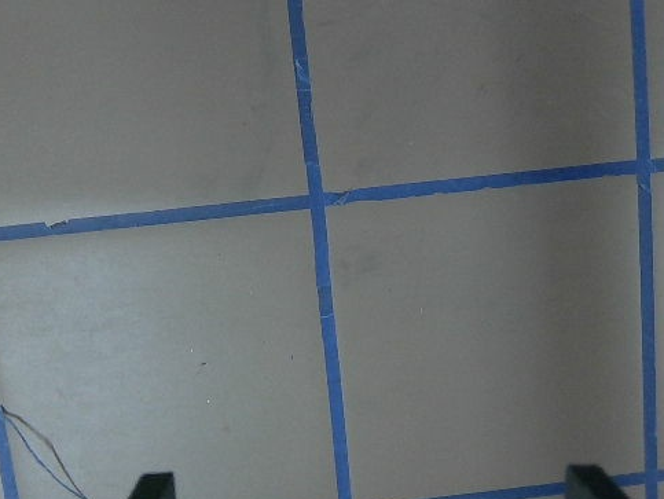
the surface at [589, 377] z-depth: 48.7 centimetres
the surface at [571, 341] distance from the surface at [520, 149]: 14.9 centimetres
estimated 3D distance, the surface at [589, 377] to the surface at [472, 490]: 12.4 centimetres
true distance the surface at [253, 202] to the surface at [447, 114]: 15.0 centimetres
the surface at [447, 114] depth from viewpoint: 45.3 centimetres
